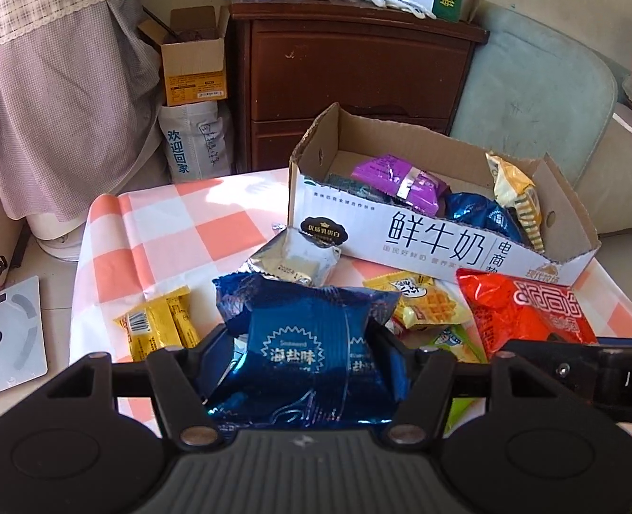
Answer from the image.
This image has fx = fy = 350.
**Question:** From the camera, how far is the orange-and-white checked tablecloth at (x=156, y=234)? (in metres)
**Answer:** 0.324

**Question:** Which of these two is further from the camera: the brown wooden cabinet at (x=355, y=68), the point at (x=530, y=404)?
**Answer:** brown wooden cabinet at (x=355, y=68)

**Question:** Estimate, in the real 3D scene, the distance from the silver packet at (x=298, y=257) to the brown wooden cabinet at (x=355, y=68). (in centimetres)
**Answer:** 43.3

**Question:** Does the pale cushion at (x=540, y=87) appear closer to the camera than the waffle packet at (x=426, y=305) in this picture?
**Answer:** No

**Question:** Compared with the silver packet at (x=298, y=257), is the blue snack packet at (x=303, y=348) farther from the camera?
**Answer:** No

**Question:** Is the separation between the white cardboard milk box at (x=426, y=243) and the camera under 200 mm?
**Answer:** No

